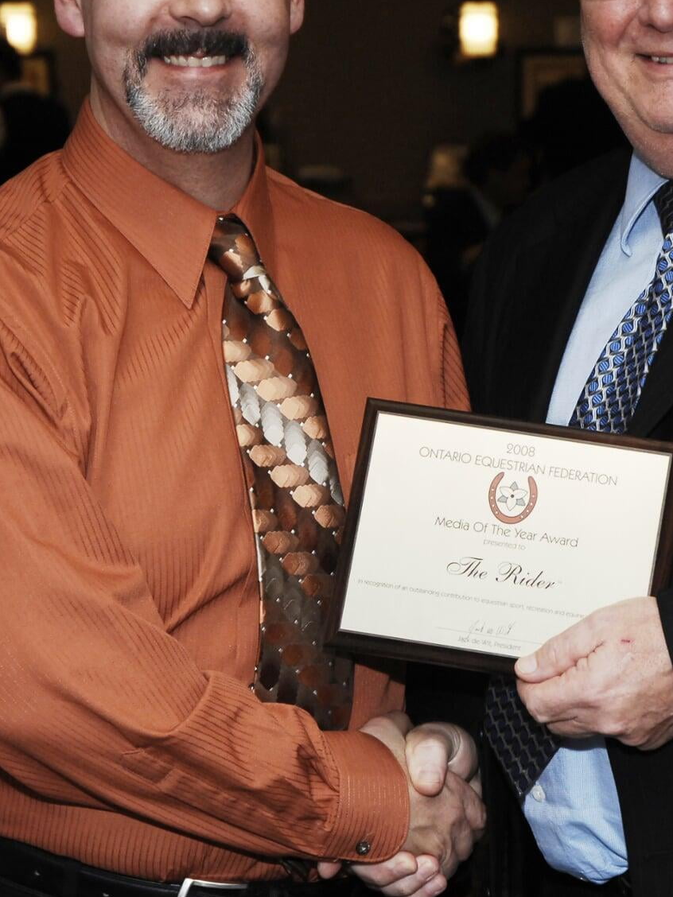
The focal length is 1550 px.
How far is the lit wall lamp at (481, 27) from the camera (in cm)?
968.8
